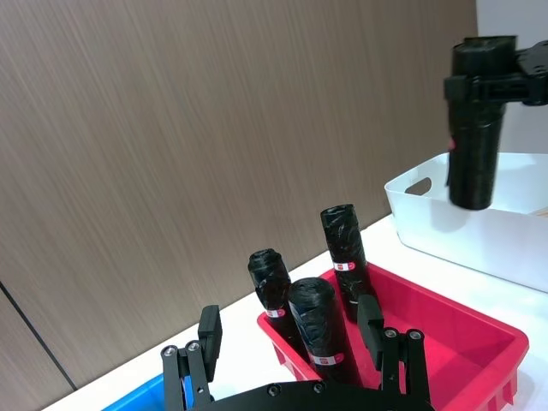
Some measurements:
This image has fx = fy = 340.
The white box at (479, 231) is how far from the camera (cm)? 45.8 cm
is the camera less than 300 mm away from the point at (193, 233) nope
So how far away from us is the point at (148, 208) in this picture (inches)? 20.4 in
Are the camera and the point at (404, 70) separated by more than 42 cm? yep
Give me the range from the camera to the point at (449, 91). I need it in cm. 29.0 cm
